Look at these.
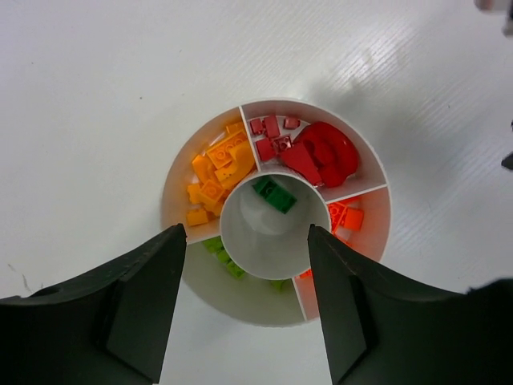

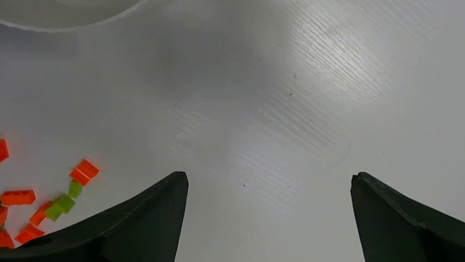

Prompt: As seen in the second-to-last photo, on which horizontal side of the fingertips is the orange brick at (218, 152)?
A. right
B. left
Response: B

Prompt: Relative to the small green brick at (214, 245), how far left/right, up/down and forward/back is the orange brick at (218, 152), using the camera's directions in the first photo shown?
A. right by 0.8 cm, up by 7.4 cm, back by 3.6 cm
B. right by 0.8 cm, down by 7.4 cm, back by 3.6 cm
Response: A

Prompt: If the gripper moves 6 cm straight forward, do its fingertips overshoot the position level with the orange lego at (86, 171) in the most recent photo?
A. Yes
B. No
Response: B

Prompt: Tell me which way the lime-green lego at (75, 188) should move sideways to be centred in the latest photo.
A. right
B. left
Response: A

